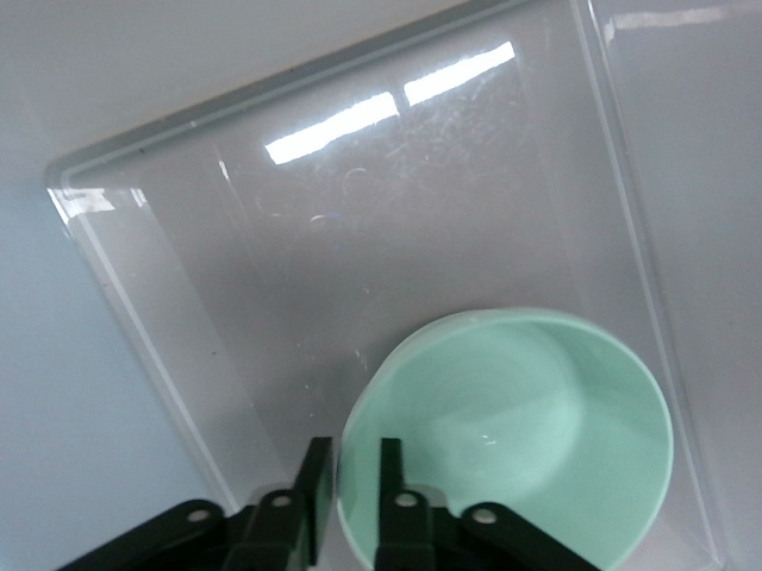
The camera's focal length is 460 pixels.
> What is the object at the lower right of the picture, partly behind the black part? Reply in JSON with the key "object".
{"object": "bowl"}
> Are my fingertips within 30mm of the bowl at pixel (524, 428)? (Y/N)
N
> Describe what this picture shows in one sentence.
A black gripper reaches in from the bottom edge toward a pale green, round, open container resting in a clear plastic tray on a light surface.
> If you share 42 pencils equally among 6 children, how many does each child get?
Each child gets 7 pencils.
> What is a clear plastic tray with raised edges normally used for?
It is normally used for holding or carrying things and keeping them together.
